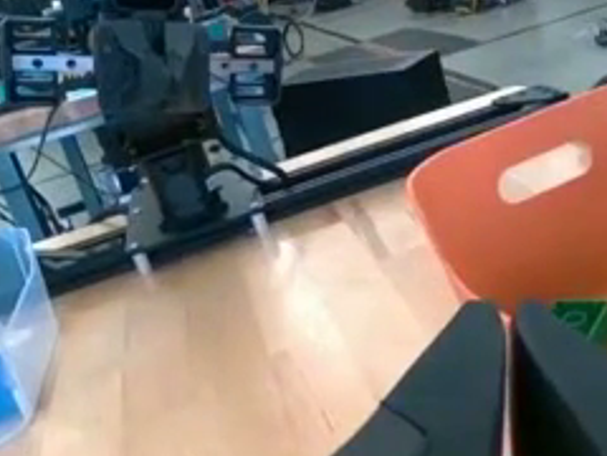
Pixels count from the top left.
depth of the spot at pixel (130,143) 73.6 centimetres
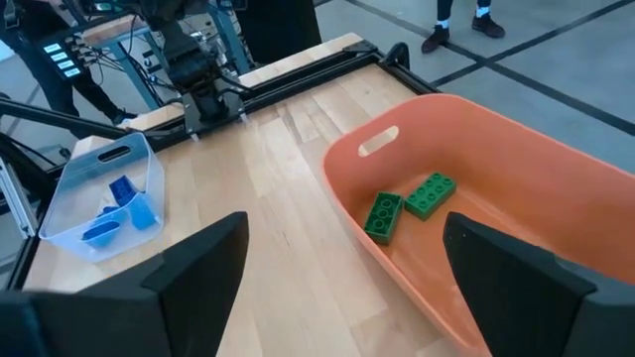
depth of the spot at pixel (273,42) 240.2 centimetres
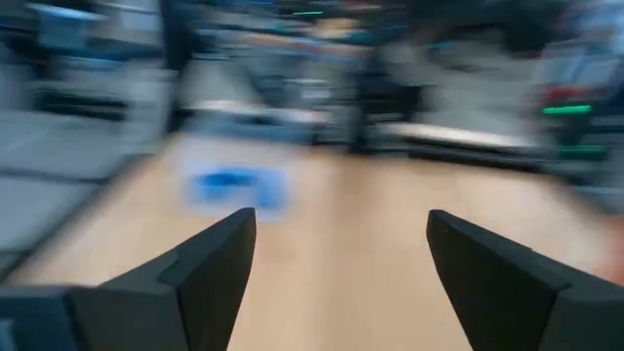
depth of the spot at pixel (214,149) 54.1 centimetres
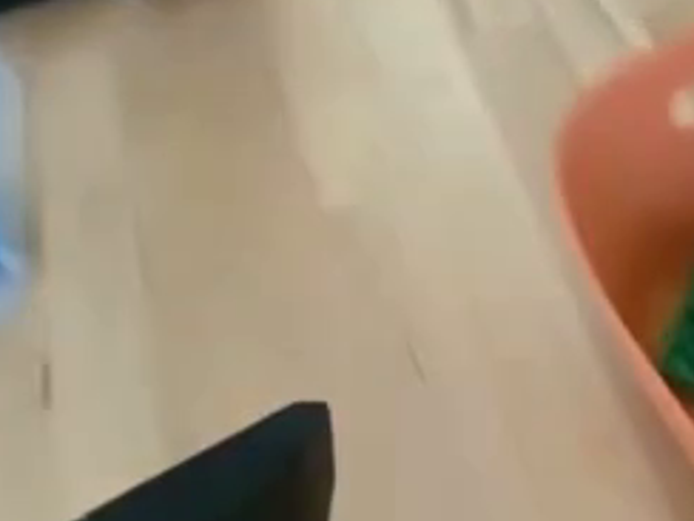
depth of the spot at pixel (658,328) 36.1 centimetres
